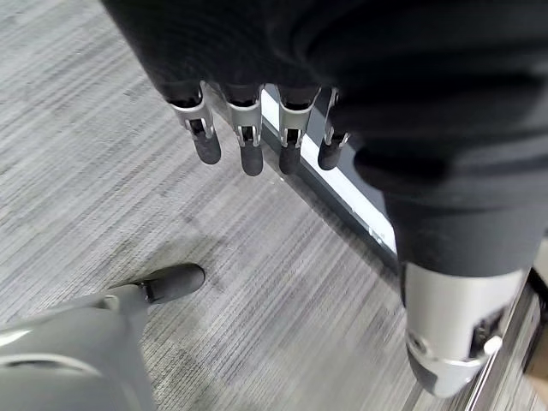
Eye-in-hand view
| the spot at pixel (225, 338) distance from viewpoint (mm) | 529 |
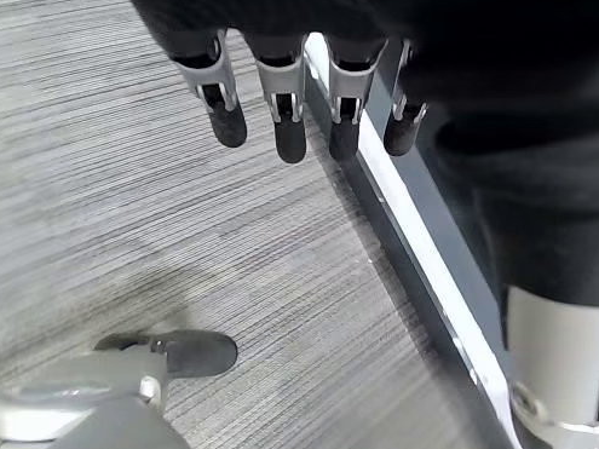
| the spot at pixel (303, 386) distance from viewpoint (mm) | 568 |
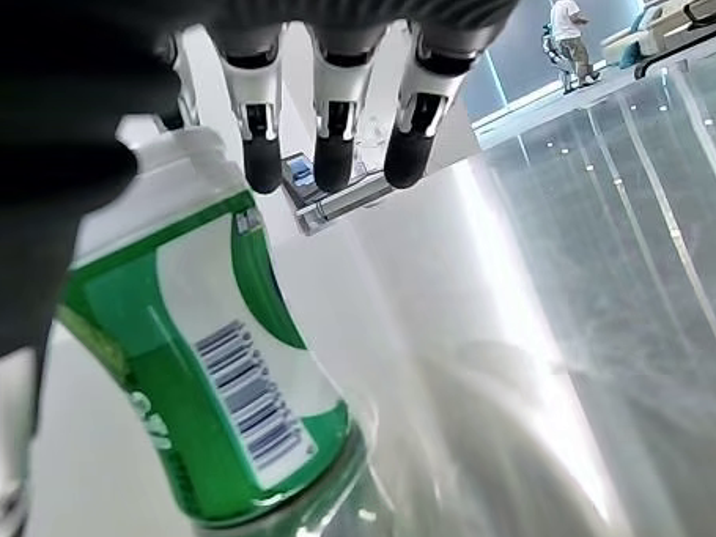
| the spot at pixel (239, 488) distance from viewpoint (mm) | 92 |
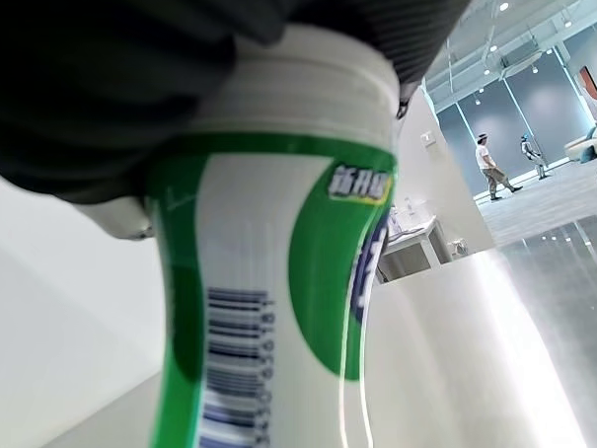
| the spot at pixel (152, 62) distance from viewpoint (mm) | 47 |
